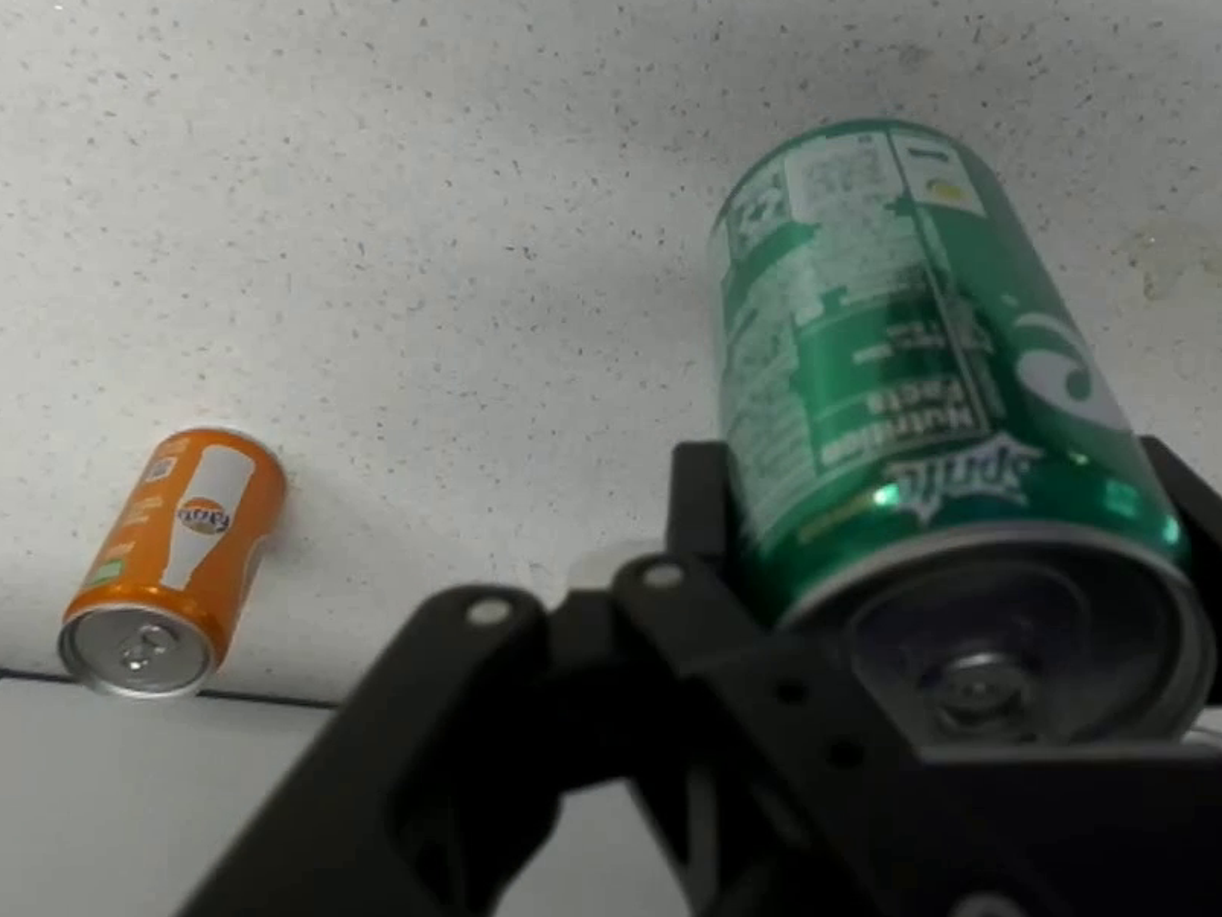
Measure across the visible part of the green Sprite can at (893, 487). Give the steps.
Physical size: about 5.3 cm
Edges: (744, 567), (1099, 377)
Apparent size = sqrt((1099 - 744)^2 + (567 - 377)^2) = 403 px
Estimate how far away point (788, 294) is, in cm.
16.1
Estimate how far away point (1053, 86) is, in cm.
41.2
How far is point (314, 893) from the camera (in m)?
0.08
